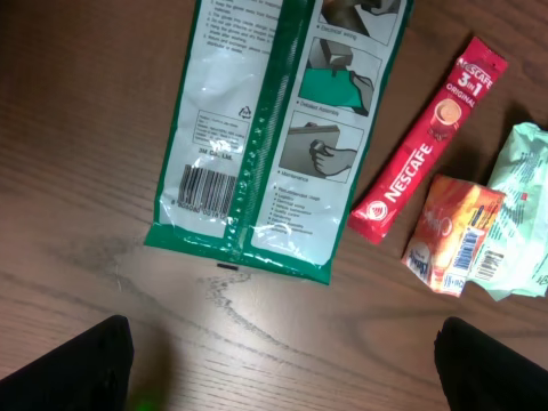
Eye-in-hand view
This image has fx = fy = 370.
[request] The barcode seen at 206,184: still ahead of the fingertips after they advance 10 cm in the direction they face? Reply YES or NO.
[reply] YES
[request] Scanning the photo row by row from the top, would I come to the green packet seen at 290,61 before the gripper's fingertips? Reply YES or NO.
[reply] YES
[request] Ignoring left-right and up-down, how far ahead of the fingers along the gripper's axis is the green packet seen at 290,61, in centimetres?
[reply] 18.4 cm
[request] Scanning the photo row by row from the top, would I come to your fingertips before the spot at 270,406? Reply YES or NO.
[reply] YES
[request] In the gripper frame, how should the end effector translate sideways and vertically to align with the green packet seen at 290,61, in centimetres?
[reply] 0.6 cm right, 5.1 cm up
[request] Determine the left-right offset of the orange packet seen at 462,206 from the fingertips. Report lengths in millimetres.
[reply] 114 mm right
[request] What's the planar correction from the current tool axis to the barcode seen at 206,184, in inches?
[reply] 2.0 in left, 1.0 in down
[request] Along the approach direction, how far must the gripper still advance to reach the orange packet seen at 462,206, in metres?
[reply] 0.138 m
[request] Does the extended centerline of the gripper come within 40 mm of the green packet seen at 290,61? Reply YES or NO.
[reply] NO
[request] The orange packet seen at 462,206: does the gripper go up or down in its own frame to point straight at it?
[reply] down
